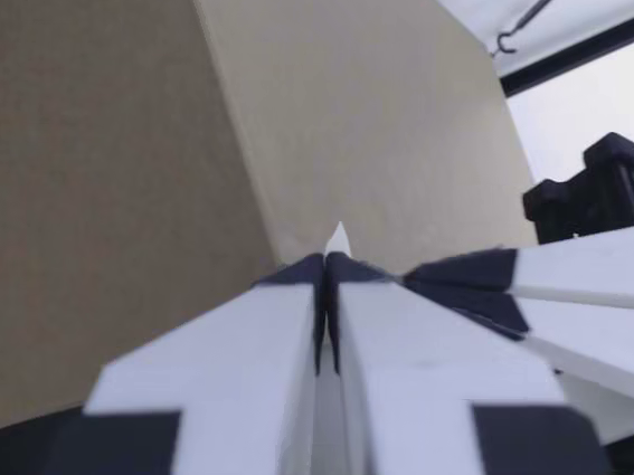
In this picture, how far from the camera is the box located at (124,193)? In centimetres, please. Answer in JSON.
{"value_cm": 18.8}
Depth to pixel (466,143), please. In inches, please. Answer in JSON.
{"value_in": 14.6}
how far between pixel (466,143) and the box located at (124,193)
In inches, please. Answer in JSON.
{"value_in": 8.9}
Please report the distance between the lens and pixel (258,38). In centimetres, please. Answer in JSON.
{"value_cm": 19.9}
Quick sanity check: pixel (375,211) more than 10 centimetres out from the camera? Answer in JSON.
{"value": true}
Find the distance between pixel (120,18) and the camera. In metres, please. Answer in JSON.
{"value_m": 0.193}
